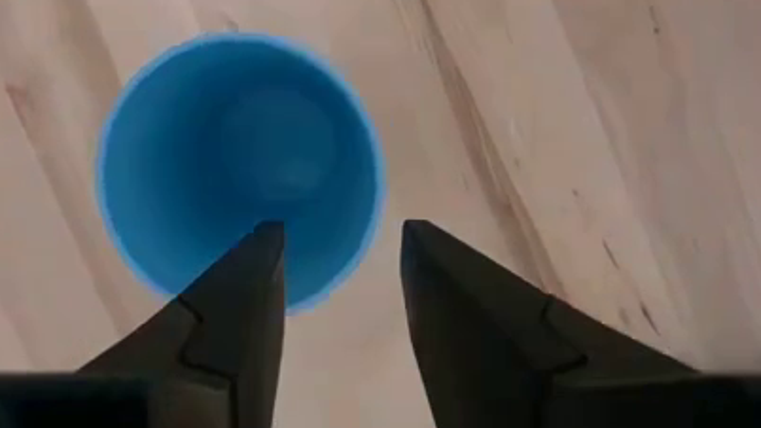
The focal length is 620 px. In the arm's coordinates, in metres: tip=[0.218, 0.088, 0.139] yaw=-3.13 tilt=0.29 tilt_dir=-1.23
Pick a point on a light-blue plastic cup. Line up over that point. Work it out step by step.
Light-blue plastic cup: pixel (239, 167)
Where the gripper would land: (354, 179)
Offset right in the picture ≈ -0.049 m
Offset up in the picture ≈ -0.008 m
Picture right, in the arm's axes = (cos(yaw), sin(yaw)) = (cos(-3.13), sin(-3.13)) = (-1.000, -0.012)
Picture up, in the arm's axes = (-sin(yaw), cos(yaw)) = (0.012, -1.000)
Move = offset right * picture right + offset up * picture up = -0.049 * (-1.000, -0.012) + (-0.008) * (0.012, -1.000) = (0.049, 0.009) m
Goal = tip + move = (0.218, 0.088) + (0.049, 0.009) = (0.267, 0.097) m
Length of the move = sqrt(0.049^2 + 0.009^2) = 0.050 m
Lined up before the move (within 0.02 m)? 0.050 >= 0.02, so no
